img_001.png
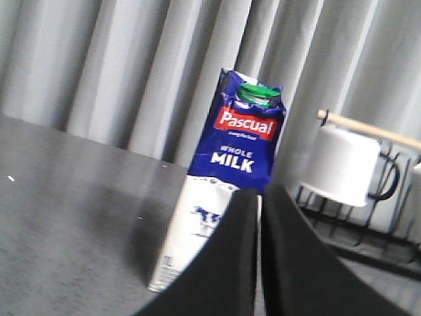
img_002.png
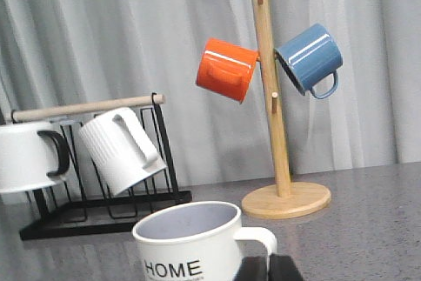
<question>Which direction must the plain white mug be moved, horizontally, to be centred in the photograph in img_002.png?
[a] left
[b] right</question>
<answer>b</answer>
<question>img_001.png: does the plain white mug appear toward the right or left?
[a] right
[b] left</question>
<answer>a</answer>
